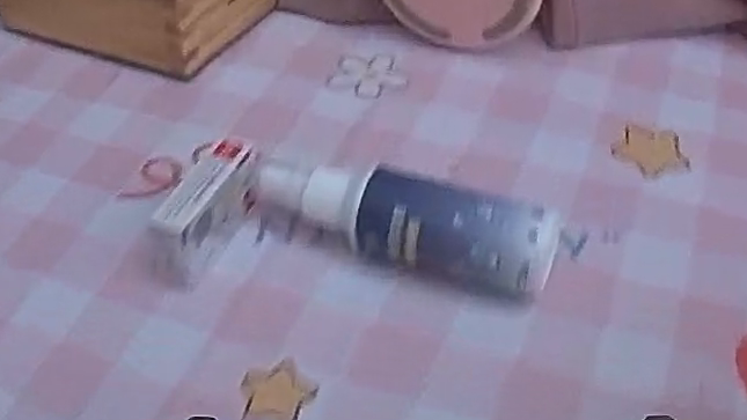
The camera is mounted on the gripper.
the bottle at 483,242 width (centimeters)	3.3
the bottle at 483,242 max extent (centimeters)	11.9
